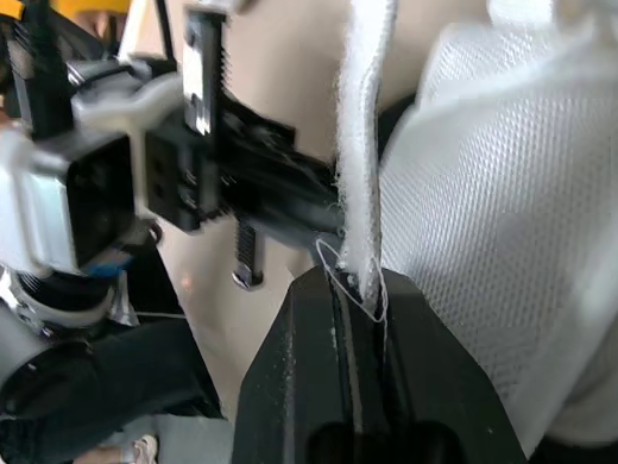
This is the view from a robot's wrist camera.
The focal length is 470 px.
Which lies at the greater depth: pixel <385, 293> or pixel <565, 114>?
pixel <565, 114>
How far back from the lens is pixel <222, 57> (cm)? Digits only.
16.3
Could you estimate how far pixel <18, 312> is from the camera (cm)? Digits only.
27.1
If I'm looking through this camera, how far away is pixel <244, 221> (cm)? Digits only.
18.7
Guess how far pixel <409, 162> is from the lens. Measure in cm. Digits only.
13.9
